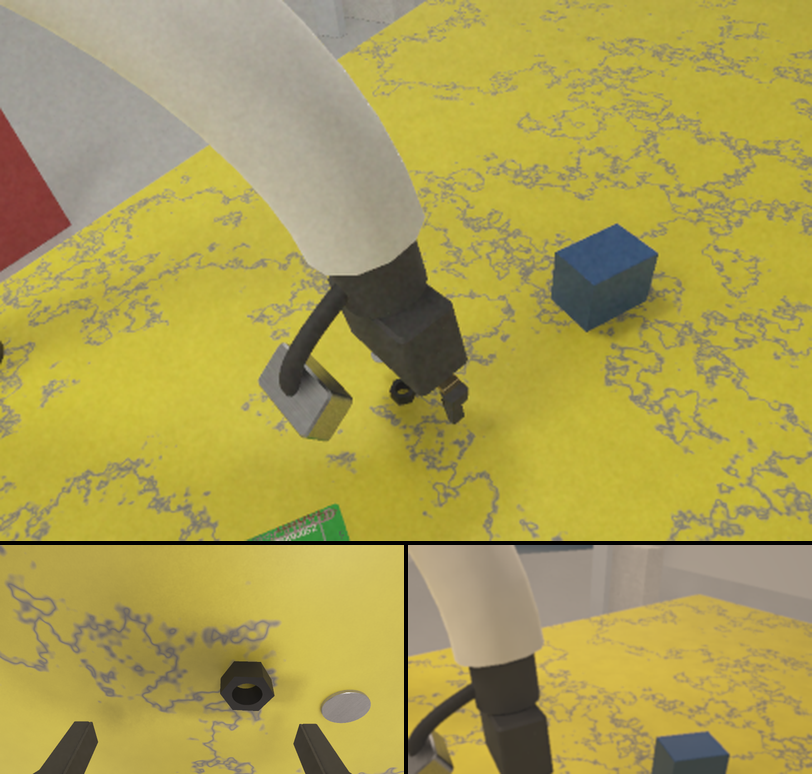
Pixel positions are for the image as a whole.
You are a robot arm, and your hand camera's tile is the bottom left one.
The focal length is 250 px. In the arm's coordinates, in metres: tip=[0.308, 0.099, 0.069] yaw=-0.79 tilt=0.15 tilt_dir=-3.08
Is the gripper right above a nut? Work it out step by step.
Nut: pixel (249, 695)
Going straight down, the gripper lands at: (202, 686)
Gap right in the image: about 0.021 m
Gap up in the image: about 0.002 m
Image right, in the arm's axes = (cos(yaw), sin(yaw)) = (cos(-0.79), sin(-0.79)) = (0.704, -0.710)
Image up, in the arm's axes = (-sin(yaw), cos(yaw)) = (0.710, 0.704)
Move = gap right * image right + gap up * image up = 0.021 * (0.704, -0.710) + 0.002 * (0.710, 0.704) = (0.016, -0.014) m
New position = tip + move = (0.308, 0.099) + (0.016, -0.014) = (0.324, 0.085) m
Length of the move = sqrt(0.016^2 + (-0.014)^2) = 0.021 m
Lined up (within 0.02 m)? 0.021 >= 0.02, so no
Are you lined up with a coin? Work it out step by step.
Coin: pixel (345, 706)
Going straight down, the gripper lands at: (202, 686)
Gap right in the image: about 0.066 m
Gap up in the image: about -0.003 m
Image right, in the arm's axes = (cos(yaw), sin(yaw)) = (cos(-0.79), sin(-0.79)) = (0.704, -0.710)
Image up, in the arm's axes = (-sin(yaw), cos(yaw)) = (0.710, 0.704)
Move = gap right * image right + gap up * image up = 0.066 * (0.704, -0.710) + (-0.003) * (0.710, 0.704) = (0.044, -0.049) m
New position = tip + move = (0.308, 0.099) + (0.044, -0.049) = (0.352, 0.050) m
Length of the move = sqrt(0.044^2 + (-0.049)^2) = 0.066 m
Lined up (within 0.02 m)? 0.066 >= 0.02, so no
